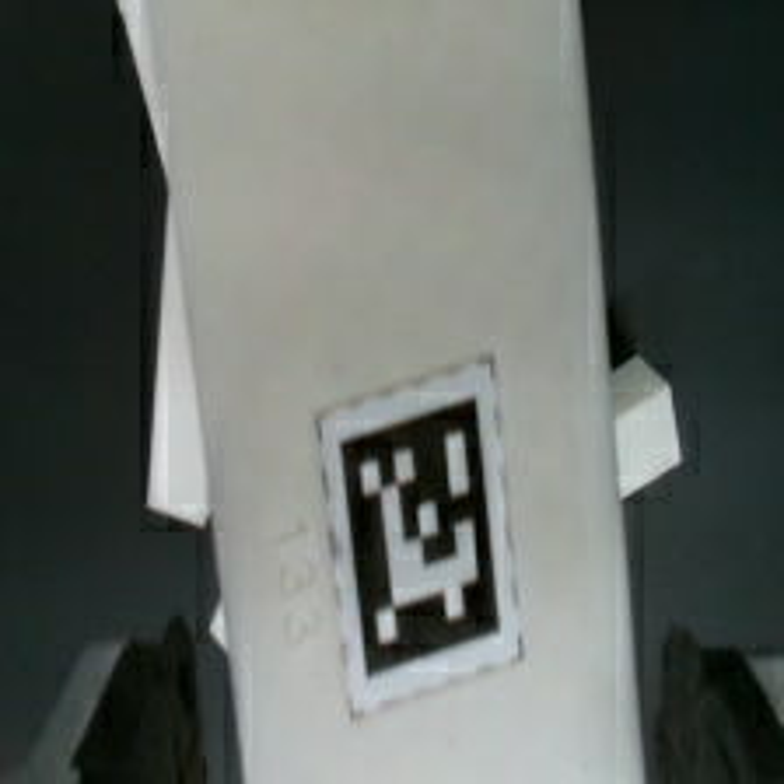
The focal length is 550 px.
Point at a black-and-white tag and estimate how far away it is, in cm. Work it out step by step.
Position in the image: (414, 484)
Edges: (336, 547), (506, 527)
Span in pixels = √((506 − 336)² + (547 − 527)²) = 171 px
Actual span ≈ 2.5 cm
Depth = focal length × actual span / span in pixels = 550 × 2.5 / 171 = 8.0 cm
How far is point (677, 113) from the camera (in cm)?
24.4
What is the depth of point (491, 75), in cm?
7.7
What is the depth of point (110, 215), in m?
0.242
